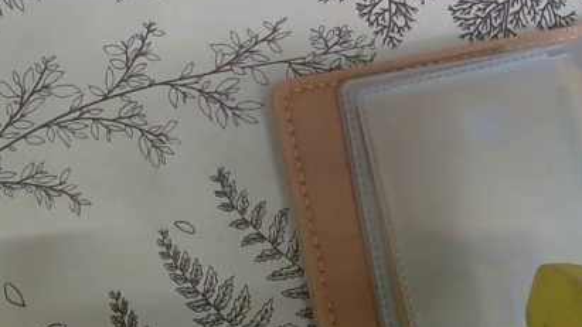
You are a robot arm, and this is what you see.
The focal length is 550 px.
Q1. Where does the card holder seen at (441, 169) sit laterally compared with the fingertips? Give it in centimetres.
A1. 4.7cm right

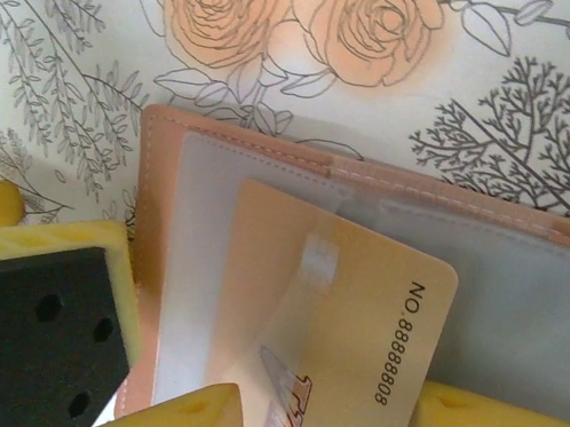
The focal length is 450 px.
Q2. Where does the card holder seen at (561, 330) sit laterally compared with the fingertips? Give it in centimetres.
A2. 4.5cm right

